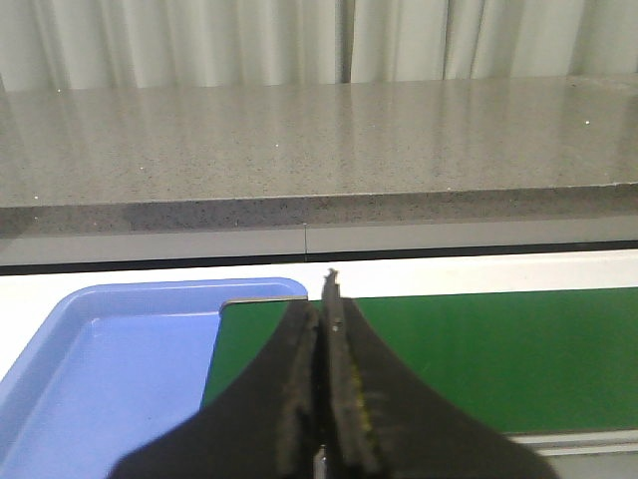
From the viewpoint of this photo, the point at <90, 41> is 106.3 cm away.
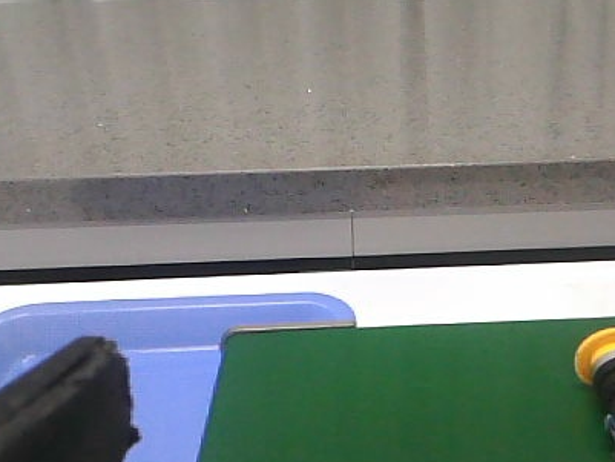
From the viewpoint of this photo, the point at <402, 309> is 57.8 cm away.
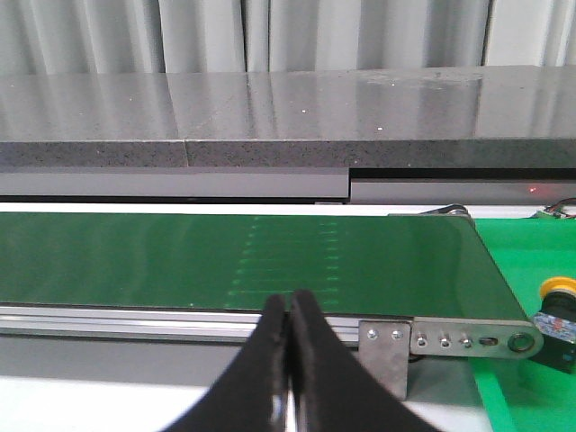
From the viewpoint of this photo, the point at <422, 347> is 29.0 cm away.
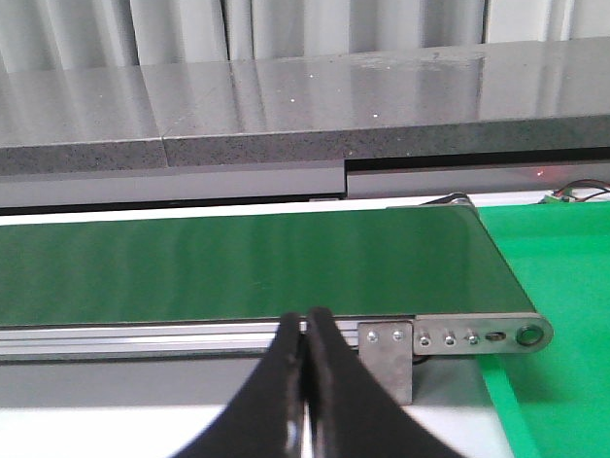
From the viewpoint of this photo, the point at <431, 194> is 60.8 cm away.
